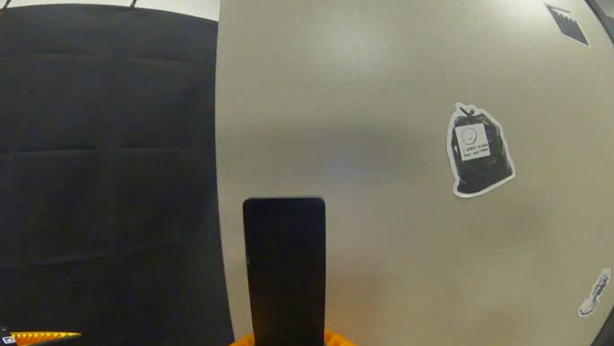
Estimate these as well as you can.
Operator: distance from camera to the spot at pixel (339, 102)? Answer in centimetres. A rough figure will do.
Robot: Roughly 15 centimetres.
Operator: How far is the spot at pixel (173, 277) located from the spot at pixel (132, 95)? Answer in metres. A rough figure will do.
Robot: That's roughly 0.45 metres.
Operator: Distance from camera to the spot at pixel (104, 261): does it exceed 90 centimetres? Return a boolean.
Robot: false
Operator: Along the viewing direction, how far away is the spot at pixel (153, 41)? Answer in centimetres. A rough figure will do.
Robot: About 53 centimetres.
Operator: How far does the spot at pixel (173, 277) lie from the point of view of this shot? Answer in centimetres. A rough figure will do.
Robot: 54 centimetres, roughly.
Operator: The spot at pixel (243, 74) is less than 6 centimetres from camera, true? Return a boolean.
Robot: false
